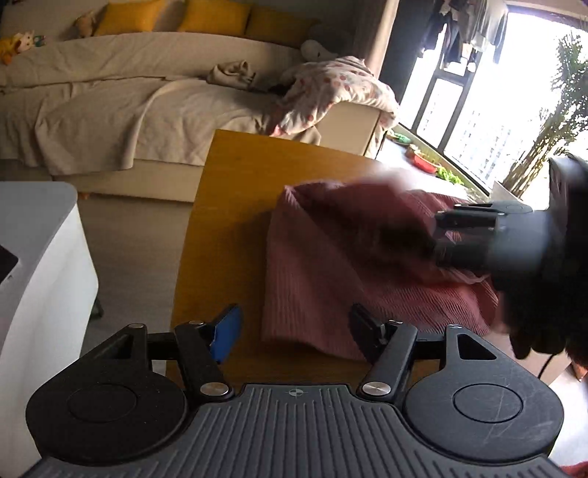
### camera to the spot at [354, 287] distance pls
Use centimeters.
Close to 19.2 cm.

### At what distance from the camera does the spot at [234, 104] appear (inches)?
It's 36.3 in away.

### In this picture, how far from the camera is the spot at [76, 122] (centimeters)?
Roughly 70.8 cm from the viewpoint.

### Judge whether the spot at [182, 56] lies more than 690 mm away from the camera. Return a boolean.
True

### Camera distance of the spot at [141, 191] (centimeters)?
Depth: 95.6 cm.

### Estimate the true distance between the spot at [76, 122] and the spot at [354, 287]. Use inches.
Looks like 43.9 in.

